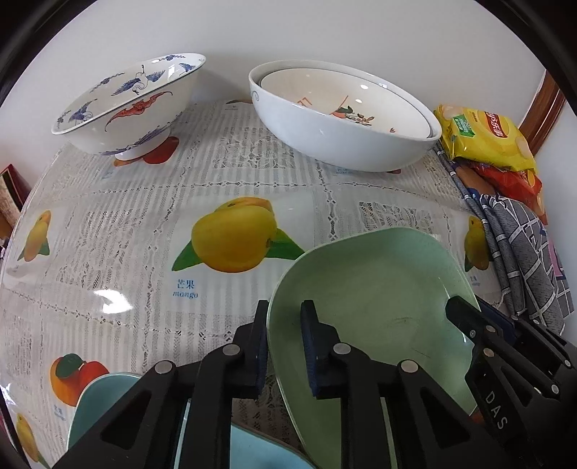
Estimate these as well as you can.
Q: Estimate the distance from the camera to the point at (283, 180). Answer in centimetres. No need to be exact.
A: Looks like 18cm.
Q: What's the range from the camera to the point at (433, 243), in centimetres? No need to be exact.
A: It's roughly 13cm from the lens.
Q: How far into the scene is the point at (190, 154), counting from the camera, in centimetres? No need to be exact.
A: That's 19cm.
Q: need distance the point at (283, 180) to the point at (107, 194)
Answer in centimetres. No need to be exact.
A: Roughly 17cm in a straight line.
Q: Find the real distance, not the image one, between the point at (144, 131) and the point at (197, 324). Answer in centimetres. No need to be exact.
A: Around 16cm.
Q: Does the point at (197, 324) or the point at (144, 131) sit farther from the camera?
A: The point at (144, 131) is further away.
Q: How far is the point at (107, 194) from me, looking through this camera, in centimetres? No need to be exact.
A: The depth is 16cm.
